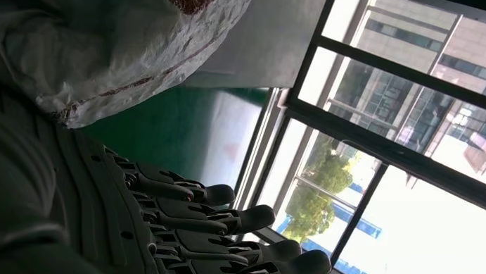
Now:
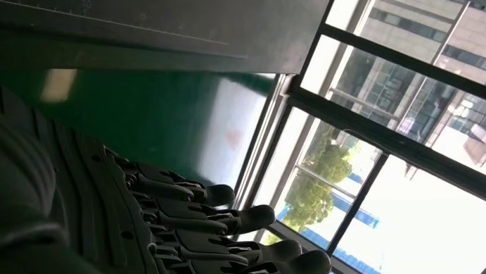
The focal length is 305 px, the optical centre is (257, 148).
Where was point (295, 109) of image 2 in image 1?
[292, 120]
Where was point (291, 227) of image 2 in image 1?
[292, 239]
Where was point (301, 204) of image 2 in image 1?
[302, 215]
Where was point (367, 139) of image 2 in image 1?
[365, 149]
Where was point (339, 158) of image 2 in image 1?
[339, 168]
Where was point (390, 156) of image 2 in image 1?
[390, 166]
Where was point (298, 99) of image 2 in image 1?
[295, 111]
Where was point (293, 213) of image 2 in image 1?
[294, 225]
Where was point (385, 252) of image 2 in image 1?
[387, 263]
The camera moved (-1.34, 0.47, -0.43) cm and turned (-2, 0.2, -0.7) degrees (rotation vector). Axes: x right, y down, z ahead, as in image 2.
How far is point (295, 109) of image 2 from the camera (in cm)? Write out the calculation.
Same point in image 1: (292, 120)
Lens distortion: small
With the camera's turn undone = (292, 120) rotated by (2, -0.2, 0.7) degrees = (291, 110)
Shift in x = 291 - 295 = -4 px, too small to triangulate
Depth ~ 249.8 cm
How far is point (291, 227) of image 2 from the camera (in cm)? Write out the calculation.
Same point in image 1: (292, 239)
Lens distortion: small
With the camera's turn undone = (292, 239) rotated by (2, -0.2, 0.7) degrees = (290, 228)
Shift in x = 290 - 291 = -1 px, too small to triangulate
Depth ~ 275.2 cm
